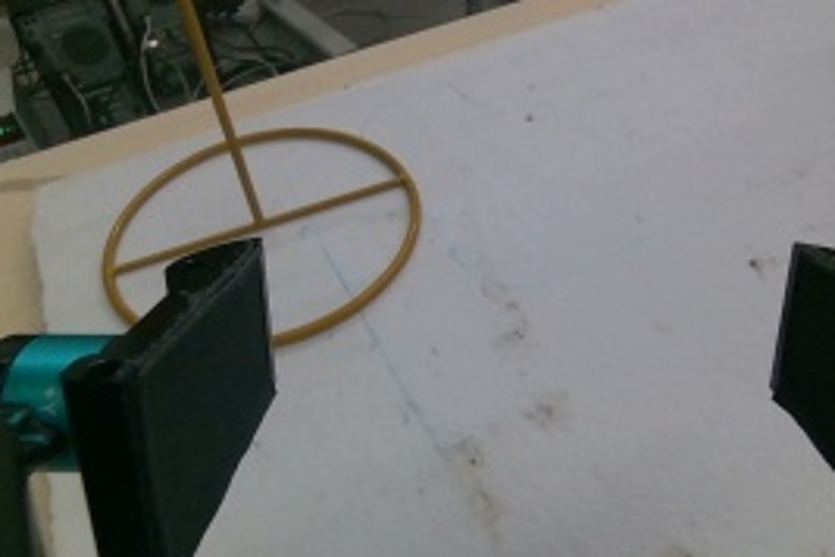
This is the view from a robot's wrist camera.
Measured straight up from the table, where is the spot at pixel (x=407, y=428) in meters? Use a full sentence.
The spot at pixel (x=407, y=428) is 0.000 m above the table.
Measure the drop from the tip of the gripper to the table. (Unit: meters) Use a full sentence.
The tool tip's height over the table is 0.149 m.
